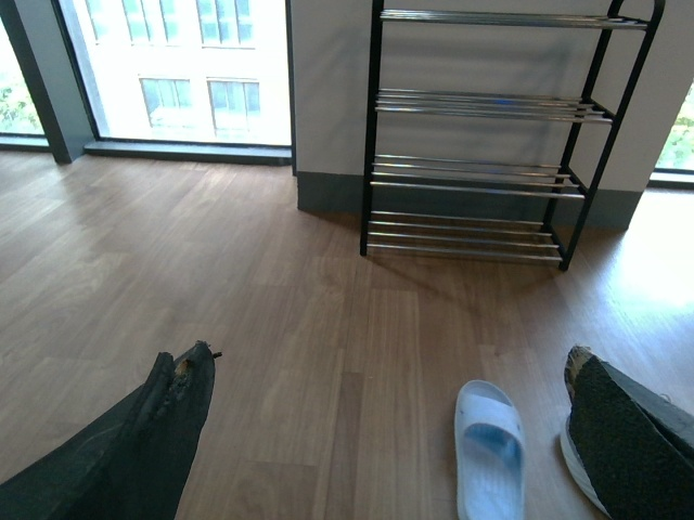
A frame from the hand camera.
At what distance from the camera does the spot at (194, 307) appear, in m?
0.867
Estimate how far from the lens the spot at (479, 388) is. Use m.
0.688
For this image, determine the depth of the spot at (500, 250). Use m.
1.080
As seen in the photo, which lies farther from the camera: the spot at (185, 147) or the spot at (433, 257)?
spot at (185, 147)
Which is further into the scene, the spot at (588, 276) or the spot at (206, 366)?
spot at (588, 276)
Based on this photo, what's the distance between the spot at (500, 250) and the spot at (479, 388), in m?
0.488
